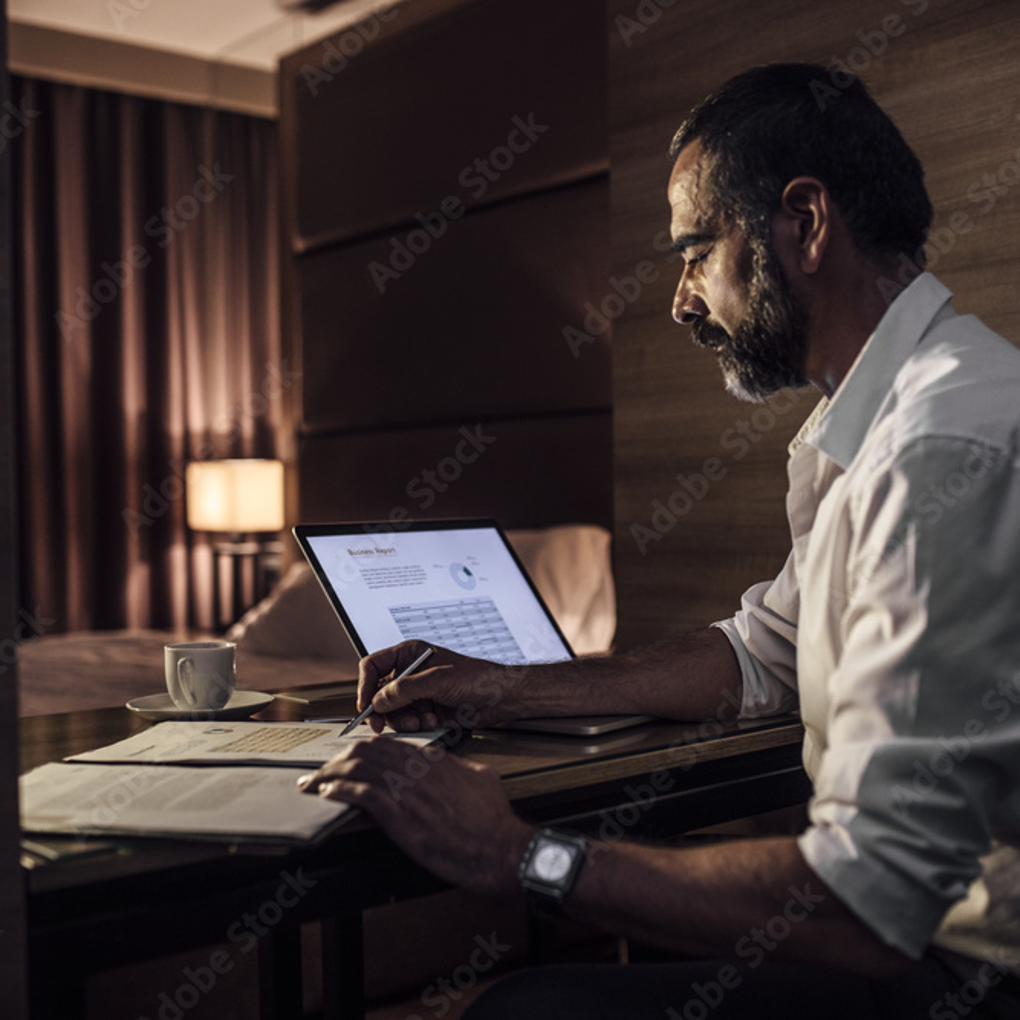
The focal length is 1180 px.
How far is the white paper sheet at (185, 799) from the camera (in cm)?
93.3
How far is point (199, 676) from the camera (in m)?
1.39
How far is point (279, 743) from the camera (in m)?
1.17
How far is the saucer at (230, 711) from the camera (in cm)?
140.7
